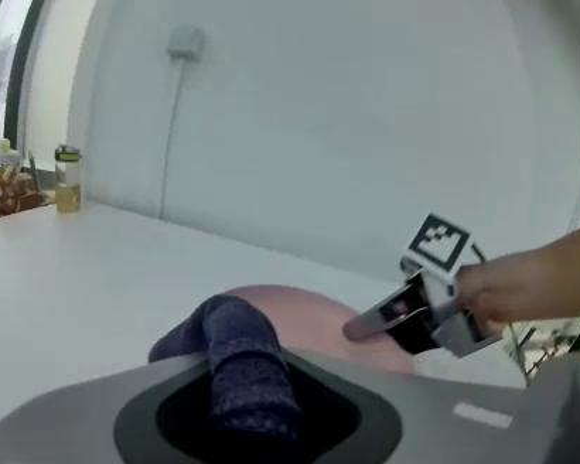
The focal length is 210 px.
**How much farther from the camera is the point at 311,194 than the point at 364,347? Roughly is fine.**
340 millimetres.

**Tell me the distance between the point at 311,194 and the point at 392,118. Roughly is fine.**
314 millimetres.

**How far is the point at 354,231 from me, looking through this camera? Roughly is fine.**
630 millimetres.

